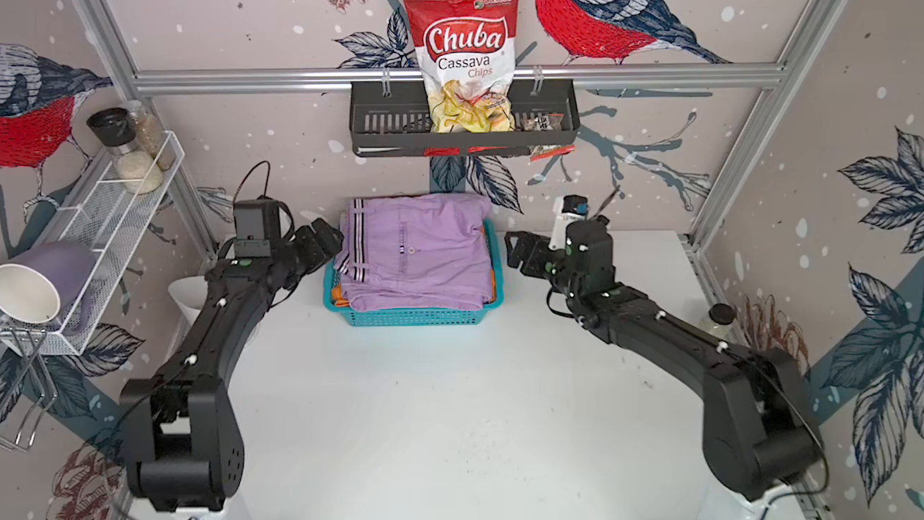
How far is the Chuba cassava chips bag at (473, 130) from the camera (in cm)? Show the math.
Edges: (433, 131), (513, 129)
Actual size ≈ 13.9 cm
Size in the image = sqrt((513 - 433)^2 + (131 - 129)^2) = 80 px
Focal length ≈ 510 px
Depth = focal length * actual size / size in the image = 510 * 13.9 / 80 = 88.6 cm
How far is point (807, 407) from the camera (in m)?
0.509
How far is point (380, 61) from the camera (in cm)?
96.7
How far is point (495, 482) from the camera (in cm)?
87.7
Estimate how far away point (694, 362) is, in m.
0.554
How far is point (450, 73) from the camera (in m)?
0.844
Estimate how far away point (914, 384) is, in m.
0.727
